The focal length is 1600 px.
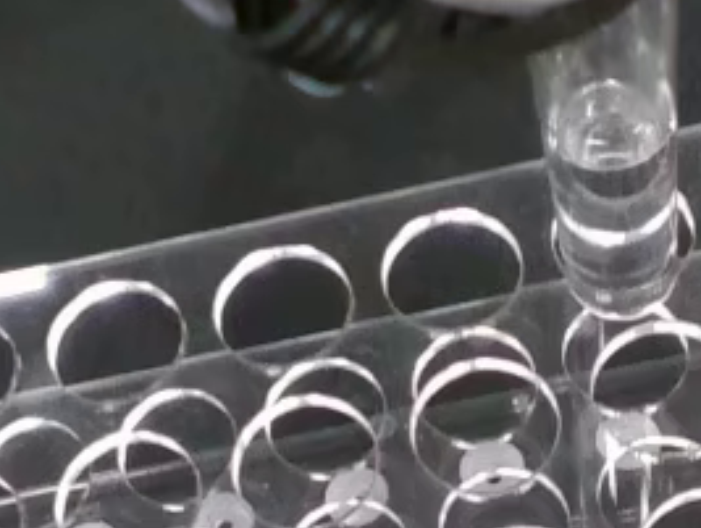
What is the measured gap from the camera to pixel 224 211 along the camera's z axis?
316mm

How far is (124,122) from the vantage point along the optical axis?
331 mm

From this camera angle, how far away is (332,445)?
27.5 cm

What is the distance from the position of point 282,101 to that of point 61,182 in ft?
0.156

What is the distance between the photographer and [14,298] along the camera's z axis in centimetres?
22.4

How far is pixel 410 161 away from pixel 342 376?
0.062m

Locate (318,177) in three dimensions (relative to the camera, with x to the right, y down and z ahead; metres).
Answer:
(-0.006, -0.017, 0.316)

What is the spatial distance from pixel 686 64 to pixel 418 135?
0.054m

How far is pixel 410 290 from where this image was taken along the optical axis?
0.295 metres

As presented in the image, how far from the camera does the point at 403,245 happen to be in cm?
22.4

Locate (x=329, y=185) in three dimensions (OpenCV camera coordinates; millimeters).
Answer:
(-4, -15, 314)

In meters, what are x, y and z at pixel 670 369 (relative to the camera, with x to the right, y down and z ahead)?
(0.054, 0.018, 0.268)

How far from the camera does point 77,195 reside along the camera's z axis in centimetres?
32.4

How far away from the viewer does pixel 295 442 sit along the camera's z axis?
27.6cm

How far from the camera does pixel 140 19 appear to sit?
1.132 ft
